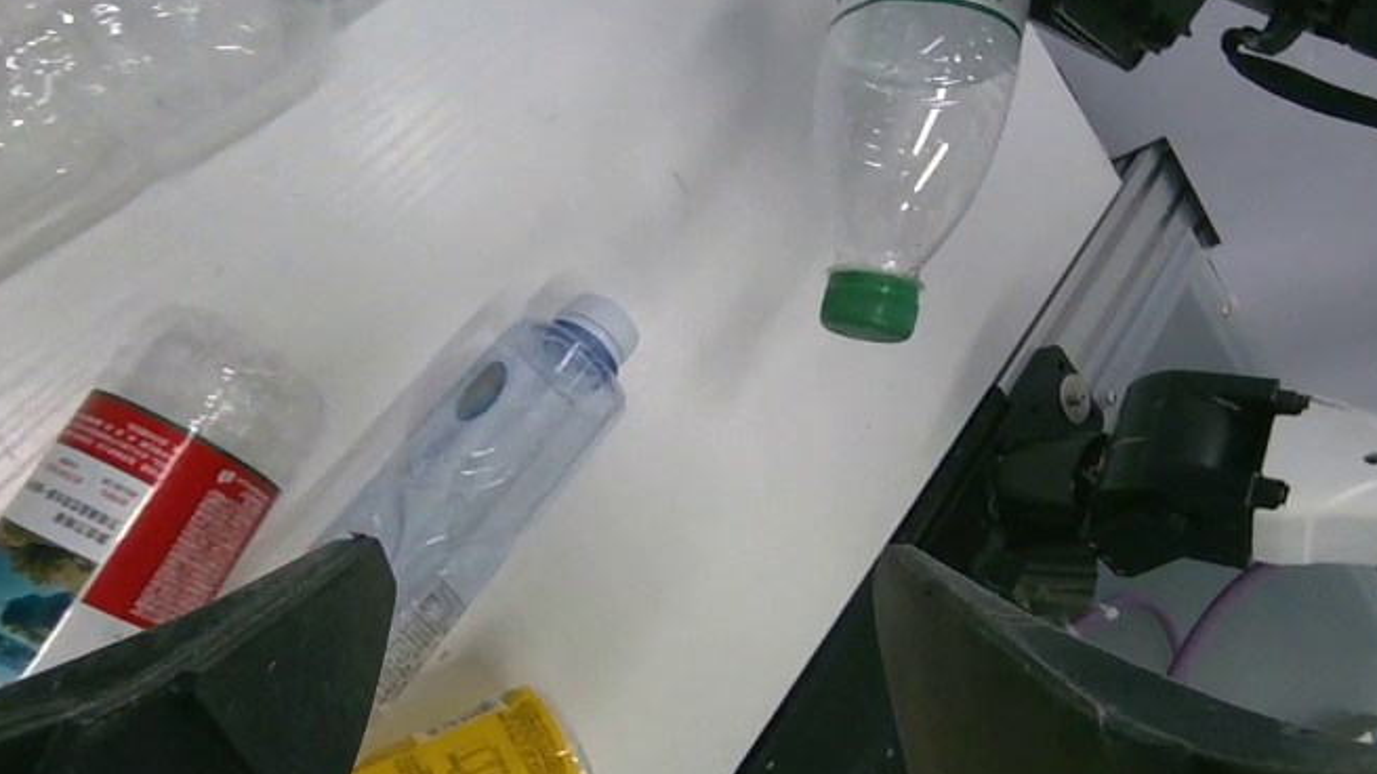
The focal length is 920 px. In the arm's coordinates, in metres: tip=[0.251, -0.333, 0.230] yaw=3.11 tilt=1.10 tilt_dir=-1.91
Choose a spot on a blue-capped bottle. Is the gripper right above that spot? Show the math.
Blue-capped bottle: at (492, 451)
Spot straight below the gripper: (346, 560)
Error right in the image ~ 0.054 m
Error up in the image ~ 0.045 m
Image right, in the arm's axes = (cos(yaw), sin(yaw)) = (cos(3.11), sin(3.11)) = (-1.000, 0.032)
Image up, in the arm's axes = (-sin(yaw), cos(yaw)) = (-0.032, -1.000)
Move = error right * image right + error up * image up = 0.054 * (-1.000, 0.032) + 0.045 * (-0.032, -1.000) = (-0.055, -0.043) m
Target = tip + move = (0.251, -0.333) + (-0.055, -0.043) = (0.196, -0.376) m
Distance to move = sqrt((-0.055)**2 + (-0.043)**2) = 0.070 m
Lined up (within 0.02 m)? 0.070 >= 0.02, so no
